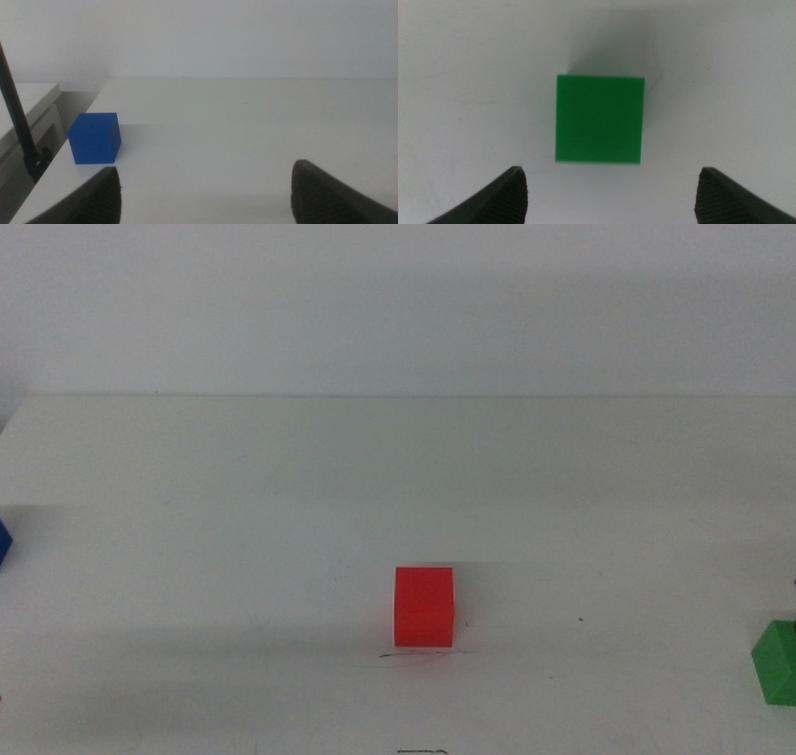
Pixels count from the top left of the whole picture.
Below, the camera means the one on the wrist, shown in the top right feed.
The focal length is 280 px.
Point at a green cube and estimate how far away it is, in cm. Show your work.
Pixel: (599, 118)
Edges: (556, 118), (642, 120)
Apparent size = sqrt((642 - 556)**2 + (120 - 118)**2) = 86 px
Real size ~ 4.8 cm
Distance from the camera = focal length * real size / apparent size = 280 * 4.8 / 86 = 15.6 cm
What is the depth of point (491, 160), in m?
0.206
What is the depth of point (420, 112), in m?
0.201
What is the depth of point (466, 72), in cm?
19.9
